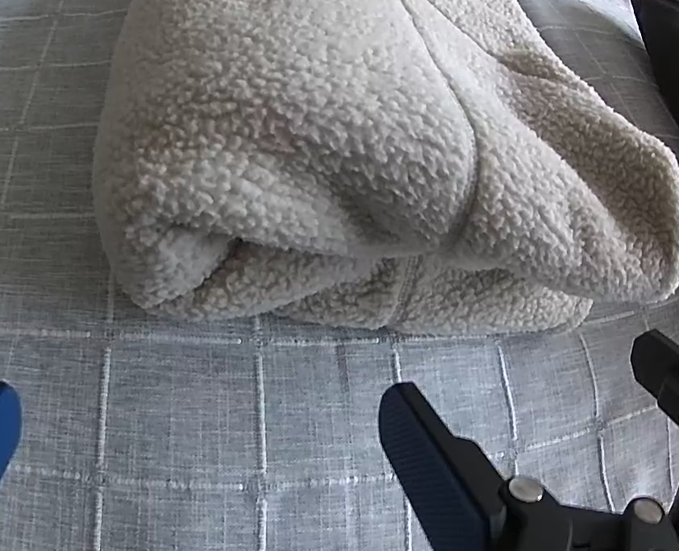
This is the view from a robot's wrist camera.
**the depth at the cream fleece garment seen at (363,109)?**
15.7 cm

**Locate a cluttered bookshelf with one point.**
cluttered bookshelf not found

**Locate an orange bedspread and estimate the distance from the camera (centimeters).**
not in frame

